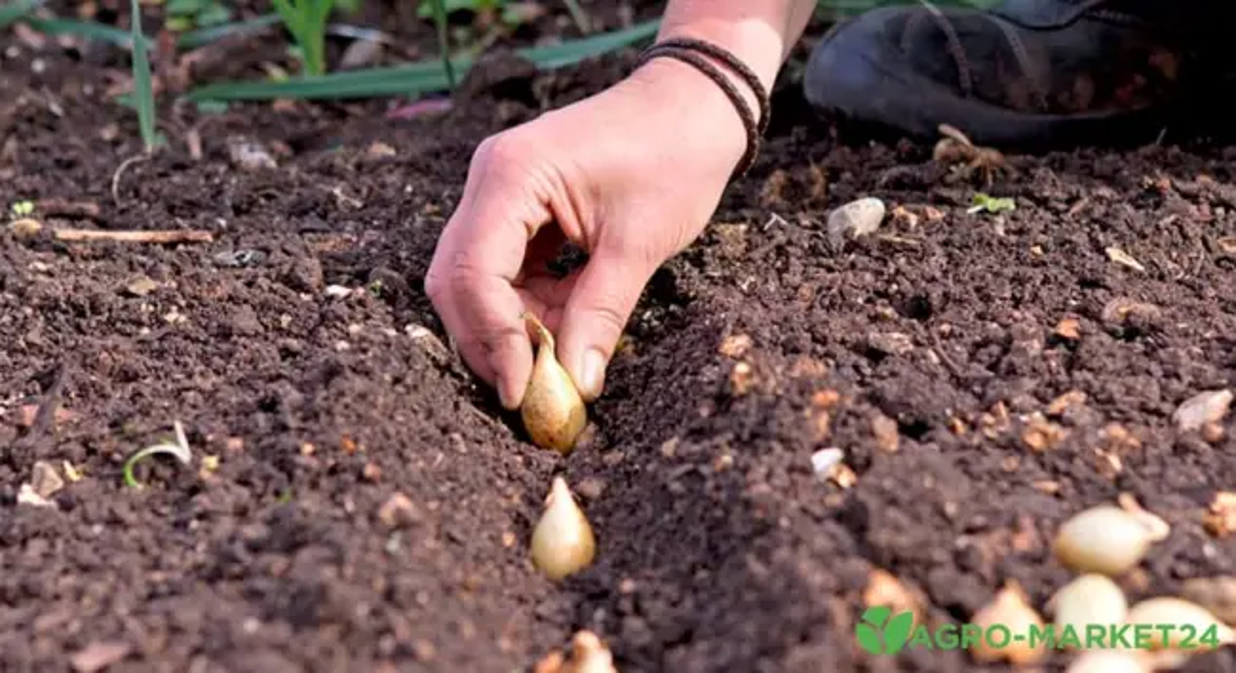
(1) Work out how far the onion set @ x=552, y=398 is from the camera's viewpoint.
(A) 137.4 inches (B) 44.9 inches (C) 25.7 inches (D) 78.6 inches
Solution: (C)
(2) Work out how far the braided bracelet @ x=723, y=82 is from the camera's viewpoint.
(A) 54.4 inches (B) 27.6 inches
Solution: (B)
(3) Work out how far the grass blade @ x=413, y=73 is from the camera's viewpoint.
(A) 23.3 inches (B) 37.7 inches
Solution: (B)
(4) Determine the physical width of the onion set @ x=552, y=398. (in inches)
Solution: 0.7 inches.
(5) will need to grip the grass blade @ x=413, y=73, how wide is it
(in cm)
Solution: 1.2 centimeters.
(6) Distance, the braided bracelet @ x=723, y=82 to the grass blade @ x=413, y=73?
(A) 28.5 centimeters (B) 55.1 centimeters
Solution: (A)
